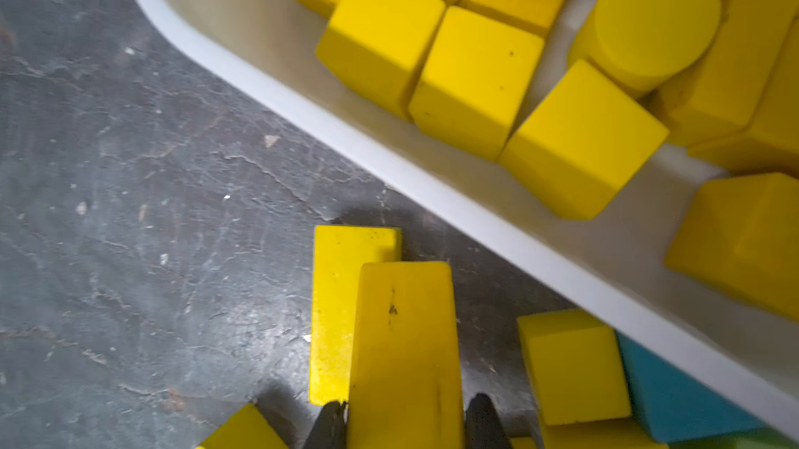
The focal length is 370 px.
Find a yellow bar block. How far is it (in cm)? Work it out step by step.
Position in the image: (407, 408)
Edges: (351, 380), (461, 380)
Span in pixels = 461 - 351 = 110 px
Physical span ≈ 2.8 cm
Depth = focal length × physical span / span in pixels = 370 × 2.8 / 110 = 9.4 cm
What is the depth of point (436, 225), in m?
0.14
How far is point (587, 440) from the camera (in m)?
0.10
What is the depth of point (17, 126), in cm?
17.1
